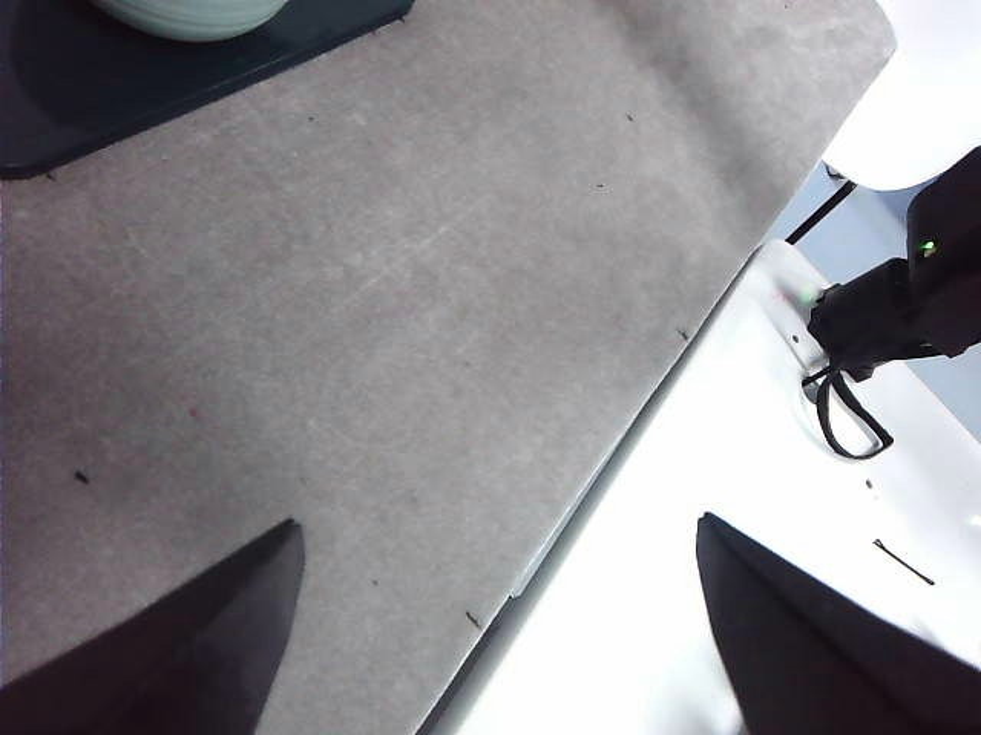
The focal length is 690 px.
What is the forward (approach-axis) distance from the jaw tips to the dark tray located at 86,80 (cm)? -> Roughly 21.0 cm.
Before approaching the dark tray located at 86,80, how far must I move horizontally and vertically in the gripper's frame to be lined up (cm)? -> Move the gripper 17.5 cm left and 8.2 cm up.
